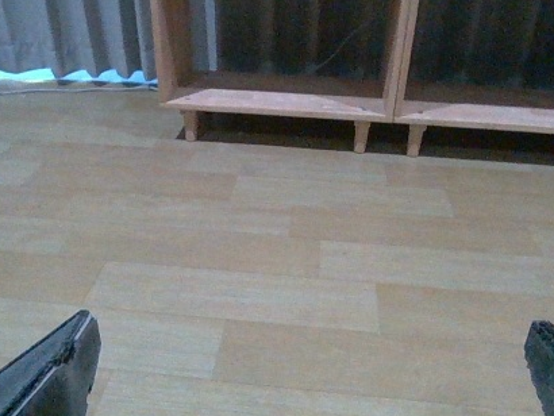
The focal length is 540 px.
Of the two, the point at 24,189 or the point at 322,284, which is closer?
the point at 322,284

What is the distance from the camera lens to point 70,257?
981 mm

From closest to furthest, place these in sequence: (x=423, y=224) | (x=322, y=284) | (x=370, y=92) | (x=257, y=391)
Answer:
(x=257, y=391), (x=322, y=284), (x=423, y=224), (x=370, y=92)

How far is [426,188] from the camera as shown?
4.161 feet

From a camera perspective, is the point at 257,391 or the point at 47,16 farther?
the point at 47,16

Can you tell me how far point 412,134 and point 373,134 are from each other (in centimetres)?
15.1

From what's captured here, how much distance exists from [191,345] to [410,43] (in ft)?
2.967

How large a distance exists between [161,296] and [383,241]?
0.444m

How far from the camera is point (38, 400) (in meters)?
0.077

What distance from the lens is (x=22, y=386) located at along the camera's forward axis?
76mm

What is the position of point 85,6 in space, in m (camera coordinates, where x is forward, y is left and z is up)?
(1.704, 0.607, 0.641)

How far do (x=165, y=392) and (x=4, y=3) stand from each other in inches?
59.09

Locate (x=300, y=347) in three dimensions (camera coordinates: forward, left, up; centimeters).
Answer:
(80.9, -3.5, -21.1)

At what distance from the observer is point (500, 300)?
3.035 ft

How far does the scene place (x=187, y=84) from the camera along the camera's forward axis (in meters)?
1.576

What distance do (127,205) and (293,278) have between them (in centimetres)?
42.1

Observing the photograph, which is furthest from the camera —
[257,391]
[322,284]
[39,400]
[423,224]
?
[423,224]

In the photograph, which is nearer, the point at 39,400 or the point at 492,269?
the point at 39,400

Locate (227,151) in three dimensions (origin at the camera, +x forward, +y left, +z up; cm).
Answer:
(139.7, 12.8, 14.4)

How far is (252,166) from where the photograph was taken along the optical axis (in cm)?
133.0

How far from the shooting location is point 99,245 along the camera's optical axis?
1.019 meters

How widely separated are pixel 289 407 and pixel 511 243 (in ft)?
1.989

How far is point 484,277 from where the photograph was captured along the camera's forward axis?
0.979m
